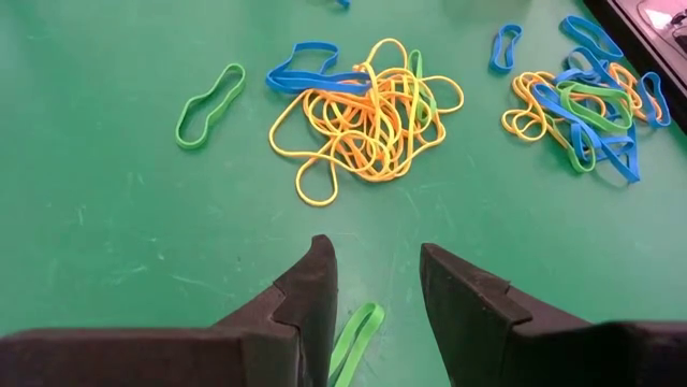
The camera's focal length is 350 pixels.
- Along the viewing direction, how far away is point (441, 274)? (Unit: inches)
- 3.5 in.
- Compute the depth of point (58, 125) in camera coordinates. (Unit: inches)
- Its depth is about 8.4 in.
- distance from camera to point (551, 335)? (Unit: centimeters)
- Depth: 5.2 cm.
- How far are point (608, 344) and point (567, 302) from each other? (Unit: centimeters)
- Roughly 21.9 cm.
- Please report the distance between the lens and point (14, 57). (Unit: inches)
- Estimated at 9.1 in.
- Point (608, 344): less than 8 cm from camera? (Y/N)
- Y
